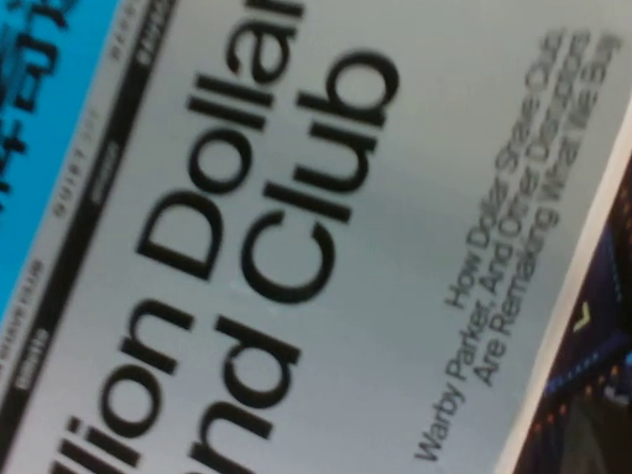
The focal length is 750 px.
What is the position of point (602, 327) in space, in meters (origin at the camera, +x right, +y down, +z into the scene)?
(0.057, 0.018, 0.148)

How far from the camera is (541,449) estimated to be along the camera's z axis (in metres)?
0.149

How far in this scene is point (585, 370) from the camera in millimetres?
148

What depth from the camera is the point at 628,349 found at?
0.146m

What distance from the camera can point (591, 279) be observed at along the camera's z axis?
0.492 ft

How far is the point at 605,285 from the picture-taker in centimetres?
14.9

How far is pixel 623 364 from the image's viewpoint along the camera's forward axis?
0.146 meters

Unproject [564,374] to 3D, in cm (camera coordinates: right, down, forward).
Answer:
(5.0, 2.7, 15.0)

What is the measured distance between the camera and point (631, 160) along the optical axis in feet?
0.494

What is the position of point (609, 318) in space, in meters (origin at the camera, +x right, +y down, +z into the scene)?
(0.058, 0.016, 0.148)

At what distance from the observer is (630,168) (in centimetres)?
15.0

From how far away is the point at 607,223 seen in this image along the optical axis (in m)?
0.150
